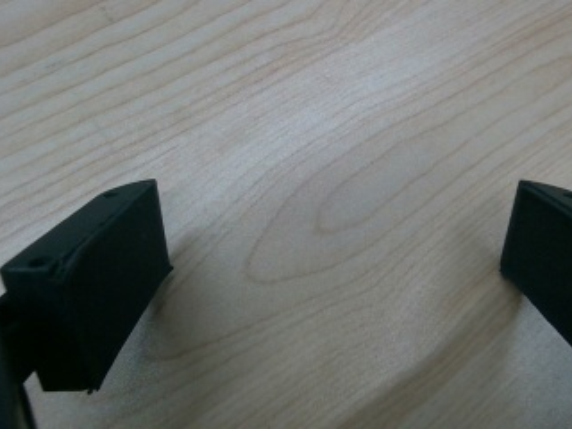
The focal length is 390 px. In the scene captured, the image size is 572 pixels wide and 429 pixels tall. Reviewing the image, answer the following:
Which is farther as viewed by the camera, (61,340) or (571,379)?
(571,379)

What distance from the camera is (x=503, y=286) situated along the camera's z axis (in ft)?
0.311

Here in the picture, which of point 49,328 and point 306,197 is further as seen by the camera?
point 306,197

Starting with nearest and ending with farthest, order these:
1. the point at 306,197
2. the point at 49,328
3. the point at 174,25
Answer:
the point at 49,328
the point at 306,197
the point at 174,25

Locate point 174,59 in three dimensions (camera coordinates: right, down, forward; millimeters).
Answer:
(-36, -50, 129)

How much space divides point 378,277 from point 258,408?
0.042 meters

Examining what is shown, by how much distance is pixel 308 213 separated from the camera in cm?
10.5

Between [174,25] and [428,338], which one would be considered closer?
[428,338]

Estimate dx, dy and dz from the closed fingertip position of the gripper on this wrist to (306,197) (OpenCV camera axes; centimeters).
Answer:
(-0.7, 0.0, 0.0)

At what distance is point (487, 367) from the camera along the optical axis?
0.088 m

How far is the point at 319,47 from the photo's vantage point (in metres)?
0.128

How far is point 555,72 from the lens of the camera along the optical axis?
12.0 centimetres

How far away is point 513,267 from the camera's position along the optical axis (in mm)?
88

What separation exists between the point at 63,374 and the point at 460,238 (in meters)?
0.092

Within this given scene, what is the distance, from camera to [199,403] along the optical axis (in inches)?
3.50

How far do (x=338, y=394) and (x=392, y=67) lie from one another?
99mm

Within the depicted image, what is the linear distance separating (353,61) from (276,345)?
0.091 metres

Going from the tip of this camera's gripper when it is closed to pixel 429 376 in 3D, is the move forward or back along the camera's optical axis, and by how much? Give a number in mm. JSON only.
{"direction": "back", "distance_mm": 19}

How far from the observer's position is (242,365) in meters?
0.091

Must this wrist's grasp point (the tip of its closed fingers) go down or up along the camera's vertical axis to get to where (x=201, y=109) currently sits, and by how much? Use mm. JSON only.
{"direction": "up", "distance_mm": 27}

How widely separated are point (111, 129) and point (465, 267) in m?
0.108

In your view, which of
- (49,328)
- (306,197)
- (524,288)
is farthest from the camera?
(306,197)

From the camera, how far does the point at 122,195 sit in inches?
3.23

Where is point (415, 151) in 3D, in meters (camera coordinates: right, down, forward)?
(0.038, -0.019, 0.111)

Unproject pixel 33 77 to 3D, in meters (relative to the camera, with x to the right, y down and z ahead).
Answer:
(-0.080, -0.044, 0.129)

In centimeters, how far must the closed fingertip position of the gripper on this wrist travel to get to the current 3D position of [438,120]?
4.2
